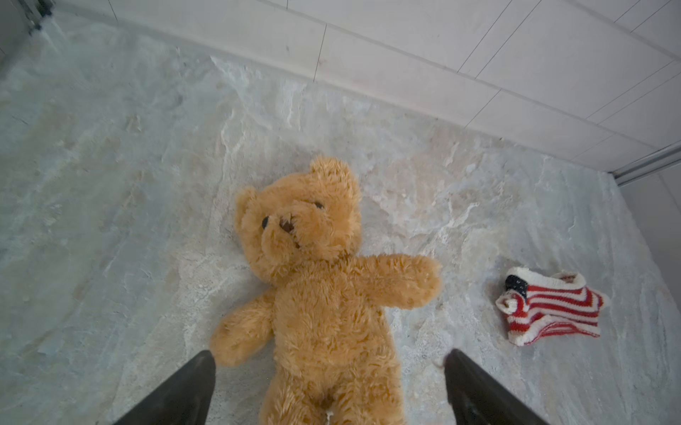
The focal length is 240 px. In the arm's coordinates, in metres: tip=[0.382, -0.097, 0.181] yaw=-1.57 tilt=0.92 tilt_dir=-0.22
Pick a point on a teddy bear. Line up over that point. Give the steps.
Teddy bear: pixel (317, 309)
Spot straight below the gripper: (290, 352)
Error right in the picture ≈ 0.019 m
Error up in the picture ≈ 0.029 m
Picture right, in the arm's axes = (cos(yaw), sin(yaw)) = (cos(-1.57), sin(-1.57)) = (0.001, -1.000)
Picture up, in the arm's axes = (-sin(yaw), cos(yaw)) = (1.000, 0.001)
Move = error right × picture right + error up × picture up = 0.019 × (0.001, -1.000) + 0.029 × (1.000, 0.001) = (0.029, -0.019) m
New position = tip + move = (0.382, -0.097) + (0.029, -0.019) = (0.411, -0.116) m
Length of the move = √(0.029² + (-0.019)²) = 0.035 m
Lined up before the move (within 0.02 m)? 0.035 ≥ 0.02, so no
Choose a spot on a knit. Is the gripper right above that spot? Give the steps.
Knit: pixel (547, 306)
Spot straight below the gripper: (290, 352)
Error right in the picture ≈ 0.387 m
Error up in the picture ≈ 0.048 m
Picture right, in the arm's axes = (cos(yaw), sin(yaw)) = (cos(-1.57), sin(-1.57)) = (0.001, -1.000)
Picture up, in the arm's axes = (-sin(yaw), cos(yaw)) = (1.000, 0.001)
Move = error right × picture right + error up × picture up = 0.387 × (0.001, -1.000) + 0.048 × (1.000, 0.001) = (0.048, -0.387) m
New position = tip + move = (0.382, -0.097) + (0.048, -0.387) = (0.430, -0.484) m
Length of the move = √(0.048² + (-0.387)²) = 0.390 m
Lined up (within 0.02 m)? 0.390 ≥ 0.02, so no
